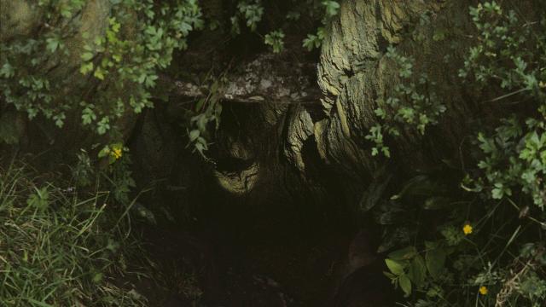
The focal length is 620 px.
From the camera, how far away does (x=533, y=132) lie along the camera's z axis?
272cm

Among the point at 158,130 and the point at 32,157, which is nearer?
the point at 32,157

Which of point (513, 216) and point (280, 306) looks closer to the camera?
point (513, 216)

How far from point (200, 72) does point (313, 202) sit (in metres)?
1.87

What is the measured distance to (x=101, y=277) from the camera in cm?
333

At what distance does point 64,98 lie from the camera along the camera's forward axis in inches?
123

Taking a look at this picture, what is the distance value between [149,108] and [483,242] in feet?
8.28

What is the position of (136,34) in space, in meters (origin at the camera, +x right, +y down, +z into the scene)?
(-0.67, -0.58, 3.02)

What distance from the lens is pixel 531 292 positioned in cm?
286

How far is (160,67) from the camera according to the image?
3088 millimetres

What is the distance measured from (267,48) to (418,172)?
4.19 feet

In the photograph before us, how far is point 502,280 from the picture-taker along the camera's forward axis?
2.95 metres

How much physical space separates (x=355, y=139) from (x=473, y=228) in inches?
39.8

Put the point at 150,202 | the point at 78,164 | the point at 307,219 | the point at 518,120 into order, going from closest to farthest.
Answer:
the point at 518,120, the point at 78,164, the point at 150,202, the point at 307,219

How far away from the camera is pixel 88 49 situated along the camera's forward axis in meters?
2.92

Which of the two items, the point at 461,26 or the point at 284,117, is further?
the point at 284,117

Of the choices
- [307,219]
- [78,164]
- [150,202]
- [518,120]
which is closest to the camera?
[518,120]

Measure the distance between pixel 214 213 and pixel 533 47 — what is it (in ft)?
11.3

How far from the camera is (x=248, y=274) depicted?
16.7ft

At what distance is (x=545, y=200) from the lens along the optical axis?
2.76 metres

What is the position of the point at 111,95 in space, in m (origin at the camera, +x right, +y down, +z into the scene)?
(-0.84, -0.30, 3.22)

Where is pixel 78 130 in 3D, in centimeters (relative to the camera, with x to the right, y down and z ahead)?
(-107, -12, 341)

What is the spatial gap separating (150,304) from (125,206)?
61 centimetres
